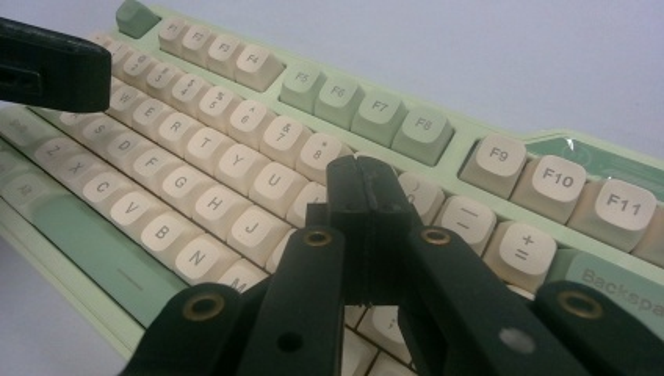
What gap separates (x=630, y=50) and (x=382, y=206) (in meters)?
0.200

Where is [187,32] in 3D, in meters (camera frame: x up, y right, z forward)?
(0.079, -0.073, 0.171)

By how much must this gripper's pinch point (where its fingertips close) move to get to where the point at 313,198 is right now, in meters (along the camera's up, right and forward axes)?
(0.005, -0.015, 0.009)

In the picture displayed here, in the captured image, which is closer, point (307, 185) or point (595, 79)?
point (307, 185)

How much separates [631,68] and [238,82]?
8.02 inches

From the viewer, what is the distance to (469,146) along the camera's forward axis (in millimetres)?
128

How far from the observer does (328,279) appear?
0.202 feet

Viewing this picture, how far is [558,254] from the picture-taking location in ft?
0.332

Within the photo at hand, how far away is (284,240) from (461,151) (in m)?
0.073

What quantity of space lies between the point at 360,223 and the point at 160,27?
6.59 inches

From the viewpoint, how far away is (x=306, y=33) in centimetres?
22.4

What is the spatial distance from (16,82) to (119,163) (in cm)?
4.4

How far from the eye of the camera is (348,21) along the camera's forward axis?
22.5 centimetres

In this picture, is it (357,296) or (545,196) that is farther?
(545,196)

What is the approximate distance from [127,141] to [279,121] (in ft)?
0.227

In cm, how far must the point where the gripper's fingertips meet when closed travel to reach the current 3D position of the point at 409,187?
2.0

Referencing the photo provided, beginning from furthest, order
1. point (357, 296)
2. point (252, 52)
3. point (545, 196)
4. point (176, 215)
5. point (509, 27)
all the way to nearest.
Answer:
point (509, 27) > point (252, 52) > point (176, 215) > point (545, 196) > point (357, 296)

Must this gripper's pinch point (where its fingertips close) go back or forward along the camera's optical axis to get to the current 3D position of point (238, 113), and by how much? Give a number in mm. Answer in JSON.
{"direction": "forward", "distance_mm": 30}

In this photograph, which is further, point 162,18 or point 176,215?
point 162,18

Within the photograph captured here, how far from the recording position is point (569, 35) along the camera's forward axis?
0.196 meters

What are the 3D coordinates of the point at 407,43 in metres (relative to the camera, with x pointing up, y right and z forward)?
(0.089, 0.047, 0.208)

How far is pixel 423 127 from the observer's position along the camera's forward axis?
124mm

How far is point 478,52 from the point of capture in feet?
0.646

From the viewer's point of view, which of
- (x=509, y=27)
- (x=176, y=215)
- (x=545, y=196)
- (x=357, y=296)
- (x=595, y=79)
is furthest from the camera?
(x=509, y=27)

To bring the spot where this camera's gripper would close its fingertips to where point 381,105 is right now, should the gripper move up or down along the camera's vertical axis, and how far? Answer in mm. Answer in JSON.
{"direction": "up", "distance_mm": 40}

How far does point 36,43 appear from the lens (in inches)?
4.29

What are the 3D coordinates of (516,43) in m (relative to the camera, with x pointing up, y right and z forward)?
(0.085, 0.108, 0.197)
